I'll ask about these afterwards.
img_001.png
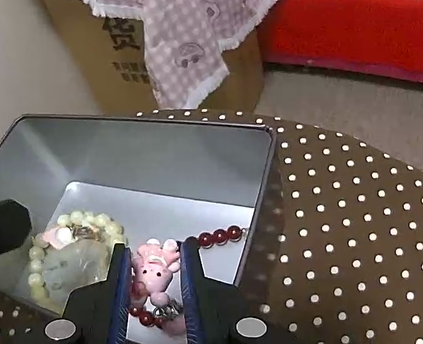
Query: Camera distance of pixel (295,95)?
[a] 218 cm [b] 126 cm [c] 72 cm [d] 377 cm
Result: [b]
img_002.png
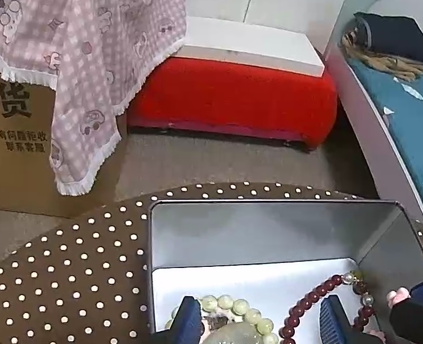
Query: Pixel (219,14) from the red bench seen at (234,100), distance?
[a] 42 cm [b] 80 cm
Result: [a]
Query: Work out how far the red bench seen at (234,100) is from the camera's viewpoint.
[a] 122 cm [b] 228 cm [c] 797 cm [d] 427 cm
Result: [a]
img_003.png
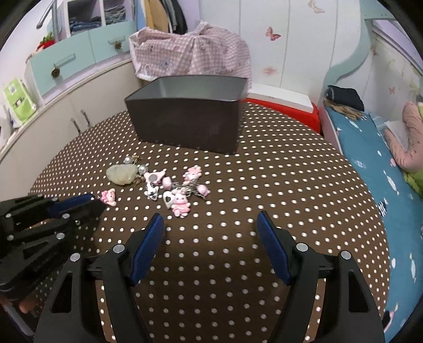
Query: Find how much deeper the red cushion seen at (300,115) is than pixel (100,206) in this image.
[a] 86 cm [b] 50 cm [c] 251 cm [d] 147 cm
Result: [a]
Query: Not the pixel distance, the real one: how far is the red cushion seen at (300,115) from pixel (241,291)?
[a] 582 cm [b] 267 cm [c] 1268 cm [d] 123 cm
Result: [d]
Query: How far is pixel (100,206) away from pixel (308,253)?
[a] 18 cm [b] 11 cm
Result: [a]
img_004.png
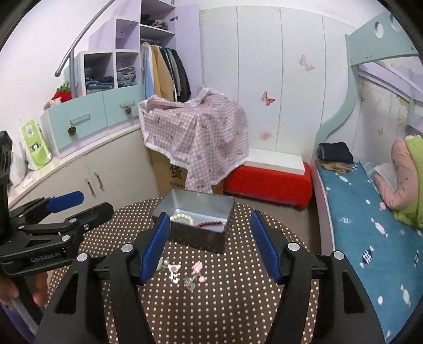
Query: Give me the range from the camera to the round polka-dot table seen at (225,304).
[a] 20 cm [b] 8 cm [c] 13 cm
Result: [a]
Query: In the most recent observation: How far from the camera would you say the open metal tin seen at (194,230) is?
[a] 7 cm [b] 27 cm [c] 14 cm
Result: [b]
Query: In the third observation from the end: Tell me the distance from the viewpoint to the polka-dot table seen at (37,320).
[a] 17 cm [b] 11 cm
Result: [a]
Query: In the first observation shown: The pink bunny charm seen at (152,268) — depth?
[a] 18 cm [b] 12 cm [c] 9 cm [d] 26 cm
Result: [b]
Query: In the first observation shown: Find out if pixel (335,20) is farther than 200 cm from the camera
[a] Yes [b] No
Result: [b]
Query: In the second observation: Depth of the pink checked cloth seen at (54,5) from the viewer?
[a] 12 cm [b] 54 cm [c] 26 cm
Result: [b]
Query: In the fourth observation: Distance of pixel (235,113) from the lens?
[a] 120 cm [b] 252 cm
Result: [a]
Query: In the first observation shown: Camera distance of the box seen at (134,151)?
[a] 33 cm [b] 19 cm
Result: [b]
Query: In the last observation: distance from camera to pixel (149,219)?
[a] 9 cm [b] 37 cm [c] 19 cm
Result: [b]
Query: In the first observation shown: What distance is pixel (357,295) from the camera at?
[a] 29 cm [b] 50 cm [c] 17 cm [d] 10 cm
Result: [c]
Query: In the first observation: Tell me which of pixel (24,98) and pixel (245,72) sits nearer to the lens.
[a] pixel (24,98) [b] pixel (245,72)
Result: [a]
